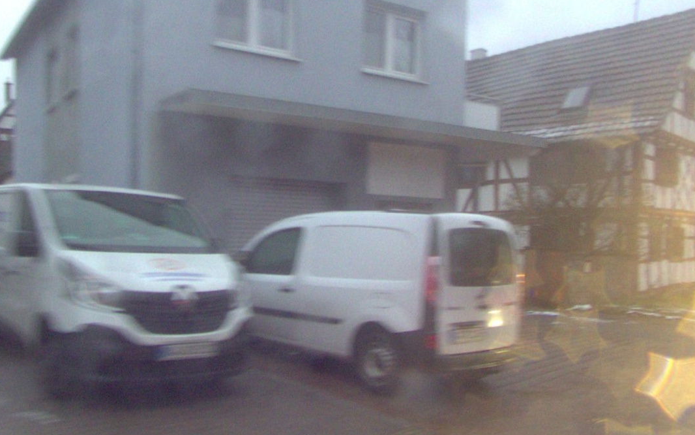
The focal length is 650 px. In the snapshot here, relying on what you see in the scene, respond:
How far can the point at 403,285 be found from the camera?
6.33 m

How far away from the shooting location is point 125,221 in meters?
6.47

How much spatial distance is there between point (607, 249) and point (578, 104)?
5.68 m

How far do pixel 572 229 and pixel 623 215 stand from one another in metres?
1.26

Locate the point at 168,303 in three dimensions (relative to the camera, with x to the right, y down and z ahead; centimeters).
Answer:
(-150, 69, 525)

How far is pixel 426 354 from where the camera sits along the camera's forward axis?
6.20 metres

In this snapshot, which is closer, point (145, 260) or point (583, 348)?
point (145, 260)

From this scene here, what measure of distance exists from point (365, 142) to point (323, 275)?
5.14 m

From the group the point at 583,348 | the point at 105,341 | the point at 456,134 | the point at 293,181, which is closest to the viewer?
the point at 105,341

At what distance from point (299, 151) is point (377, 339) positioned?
198 inches

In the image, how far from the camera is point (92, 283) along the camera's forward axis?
514 centimetres

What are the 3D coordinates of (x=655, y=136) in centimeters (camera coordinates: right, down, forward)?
(867, -217, 2073)

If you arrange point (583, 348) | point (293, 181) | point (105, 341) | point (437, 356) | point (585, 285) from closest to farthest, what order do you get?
point (105, 341)
point (437, 356)
point (583, 348)
point (293, 181)
point (585, 285)

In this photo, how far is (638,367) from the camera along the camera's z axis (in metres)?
9.07

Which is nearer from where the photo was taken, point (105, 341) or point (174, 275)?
point (105, 341)

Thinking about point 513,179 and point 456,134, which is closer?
point 456,134

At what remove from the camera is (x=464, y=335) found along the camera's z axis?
6.30 meters

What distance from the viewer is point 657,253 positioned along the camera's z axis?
2112 centimetres

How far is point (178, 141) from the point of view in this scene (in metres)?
9.44

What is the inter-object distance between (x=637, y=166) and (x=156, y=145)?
15.5 m

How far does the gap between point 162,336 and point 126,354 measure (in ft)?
1.11

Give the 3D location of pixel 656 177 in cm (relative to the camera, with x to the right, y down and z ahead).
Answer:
(869, -104, 2065)

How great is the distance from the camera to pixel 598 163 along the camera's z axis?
61.4 ft
